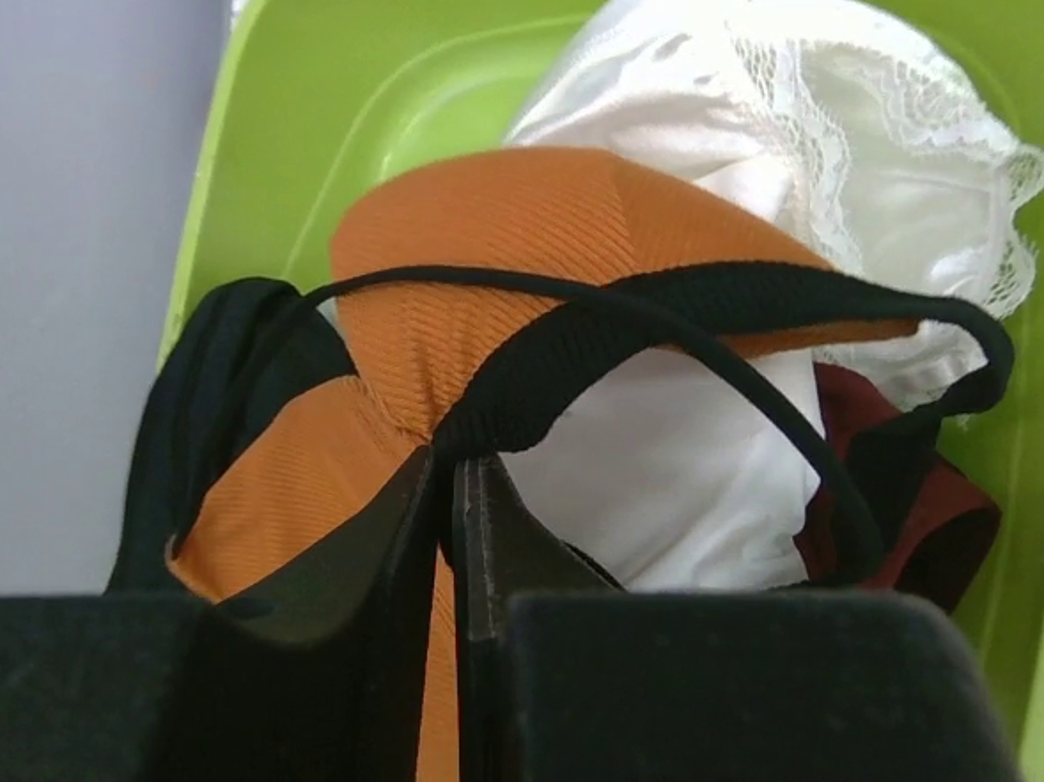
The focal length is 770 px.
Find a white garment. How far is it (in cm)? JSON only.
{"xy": [732, 77], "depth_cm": 19.9}
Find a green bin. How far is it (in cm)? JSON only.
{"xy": [405, 29], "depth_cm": 30.0}
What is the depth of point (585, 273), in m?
0.15
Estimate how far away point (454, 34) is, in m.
0.30
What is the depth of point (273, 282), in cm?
27.1
